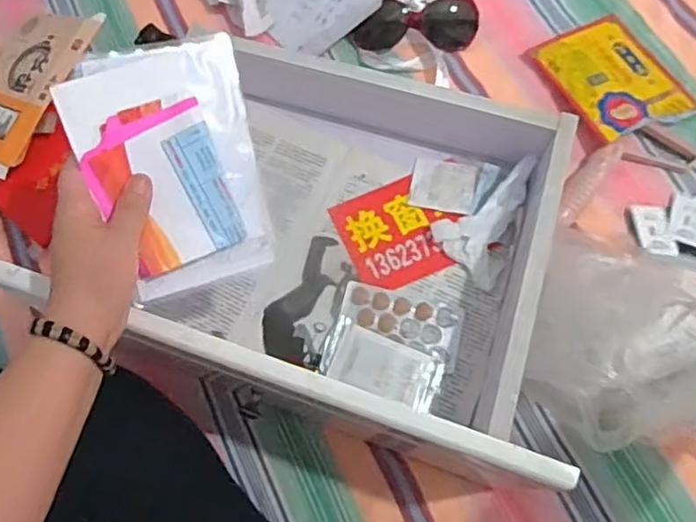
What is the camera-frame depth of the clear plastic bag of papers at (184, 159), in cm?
44.7
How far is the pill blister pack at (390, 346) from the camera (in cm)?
56.1
